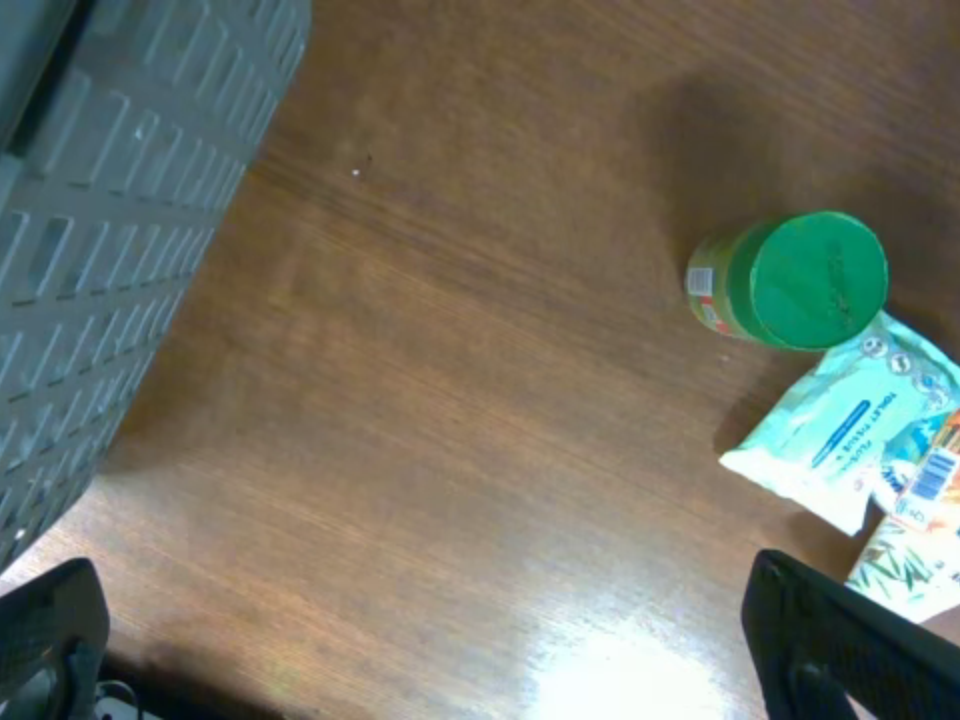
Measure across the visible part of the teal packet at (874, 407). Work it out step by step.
Physical size ≈ 11.6 cm
Edge pixels: (786, 497), (935, 346)
Size in pixels = √((935 − 786)² + (497 − 346)²) = 212 px
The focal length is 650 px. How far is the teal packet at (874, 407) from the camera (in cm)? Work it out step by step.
Depth = focal length × physical size / size in pixels = 650 × 11.6 / 212 = 35.6 cm
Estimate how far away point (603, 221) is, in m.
0.38
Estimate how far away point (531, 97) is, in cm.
37.2
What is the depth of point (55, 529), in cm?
40.7
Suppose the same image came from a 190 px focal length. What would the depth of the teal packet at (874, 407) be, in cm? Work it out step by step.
Depth = focal length × physical size / size in pixels = 190 × 11.6 / 212 = 10.4 cm
